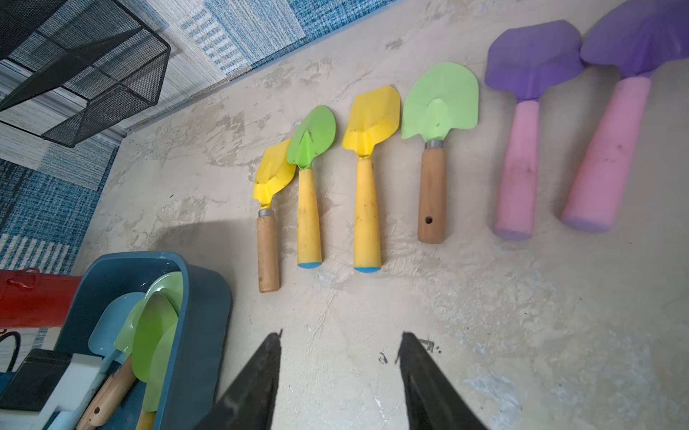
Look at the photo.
Between the yellow shovel near (x=374, y=117) and the purple shovel near (x=534, y=60), which has the larger pixel column number, counting from the image's left edge: the yellow shovel near (x=374, y=117) or the purple shovel near (x=534, y=60)?
1: the purple shovel
2: the yellow shovel
Answer:
1
Would panning the wrist camera slightly right bring the purple shovel near (x=534, y=60) nearer the image centre?
1: no
2: yes
Answer:
2
